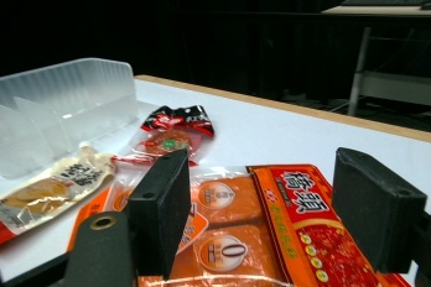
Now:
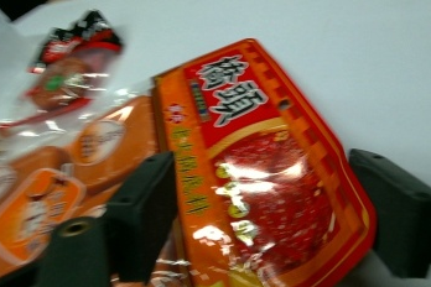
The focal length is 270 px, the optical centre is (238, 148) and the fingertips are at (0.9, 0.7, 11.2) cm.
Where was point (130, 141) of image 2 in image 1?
[239, 202]
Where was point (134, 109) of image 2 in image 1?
[240, 183]
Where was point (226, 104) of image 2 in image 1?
[302, 201]
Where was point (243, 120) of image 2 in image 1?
[314, 215]
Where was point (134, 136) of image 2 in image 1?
[241, 200]
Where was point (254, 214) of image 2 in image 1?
[326, 268]
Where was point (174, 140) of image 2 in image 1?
[272, 211]
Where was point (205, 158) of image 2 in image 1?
[292, 228]
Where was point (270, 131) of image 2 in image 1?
[333, 227]
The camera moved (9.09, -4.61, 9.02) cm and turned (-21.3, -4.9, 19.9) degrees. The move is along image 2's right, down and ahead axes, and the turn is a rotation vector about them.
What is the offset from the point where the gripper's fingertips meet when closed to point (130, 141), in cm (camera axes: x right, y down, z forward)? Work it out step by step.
Same point in image 1: (239, 202)
Lens distortion: small
Without the rotation = (239, 202) rotated by (21.3, 4.9, -19.9) degrees = (263, 95)
Parallax in x = 263 - 130 = 133 px
Pixels from centre = 263 - 238 = 25 px
Depth = (focal length * move right - pixels from centre * move ahead) / parallax = (270 * 9.09 - 25 * 9.02) / 133 = (2454.3 - 225.5) / 133 = 2228.8 / 133 = 16.8 cm
Right of the camera = (x - centre x) * depth / focal length = (130 - 238) * 16.8 / 270 = -6.7 cm
Down from the camera = (y - centre y) * depth / focal length = (141 - 148) * 16.8 / 270 = -0.4 cm
From the fingertips = (right, down, depth) - fingertips = (-6.7, -0.4, 16.8) - (0.9, 0.7, 11.2) = (-7.6, -1.1, 5.6) cm
Is that point where the fingertips would close? no
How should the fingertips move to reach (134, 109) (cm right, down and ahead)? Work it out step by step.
Same point in image 1: (240, 183)
Lens distortion: small
Without the rotation = (240, 183) rotated by (21.3, 4.9, -19.9) degrees = (258, 76)
Parallax in x = 258 - 134 = 124 px
Pixels from centre = 258 - 238 = 20 px
Depth = (focal length * move right - pixels from centre * move ahead) / parallax = (270 * 9.09 - 20 * 9.02) / 124 = (2454.3 - 180.4) / 124 = 2273.9 / 124 = 18.3 cm
Right of the camera = (x - centre x) * depth / focal length = (134 - 238) * 18.3 / 270 = -7.0 cm
Down from the camera = (y - centre y) * depth / focal length = (109 - 148) * 18.3 / 270 = -2.6 cm
From the fingertips = (right, down, depth) - fingertips = (-7.0, -2.6, 18.3) - (0.9, 0.7, 11.2) = (-7.9, -3.3, 7.1) cm
Is that point where the fingertips would close? no
